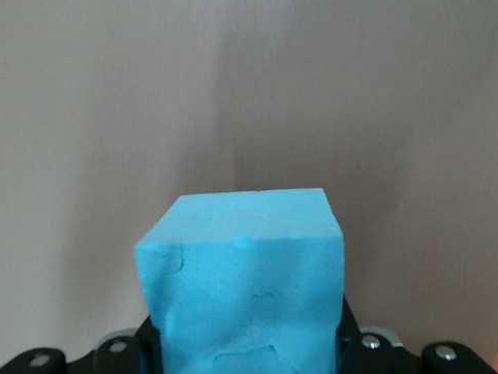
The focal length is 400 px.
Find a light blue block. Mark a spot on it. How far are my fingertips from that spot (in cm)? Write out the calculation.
Where the fingertips would meet: at (255, 301), depth ≈ 16.4 cm
Light blue block: at (241, 268), depth ≈ 12.2 cm
Ahead = object depth - fingertip depth = 12.2 - 16.4 = -4.2 cm
Right of the fingertips ≈ -0.1 cm
Down from the fingertips ≈ -2.5 cm
Total distance = √(ahead² + right² + down²) = √((-4.2)² + (-0.1)² + (-2.5)²) = 4.9 cm
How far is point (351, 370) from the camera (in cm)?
9.8
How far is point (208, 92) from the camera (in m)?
0.216
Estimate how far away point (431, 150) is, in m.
0.229
